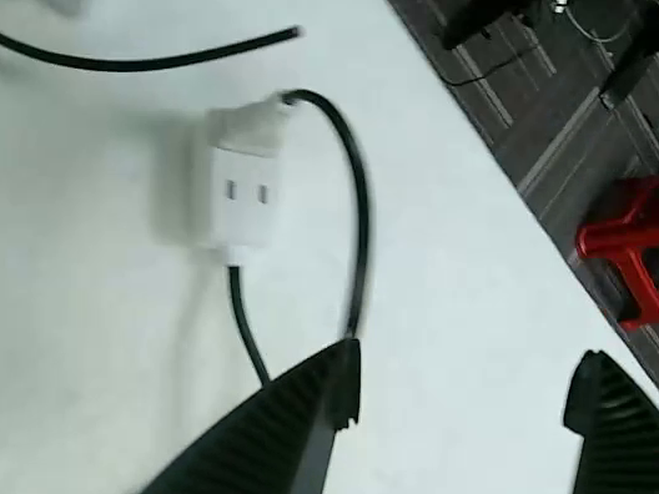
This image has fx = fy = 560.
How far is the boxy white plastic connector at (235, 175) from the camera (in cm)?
20.3
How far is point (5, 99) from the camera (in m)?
0.180
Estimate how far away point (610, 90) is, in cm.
162.7
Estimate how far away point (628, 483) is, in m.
0.087
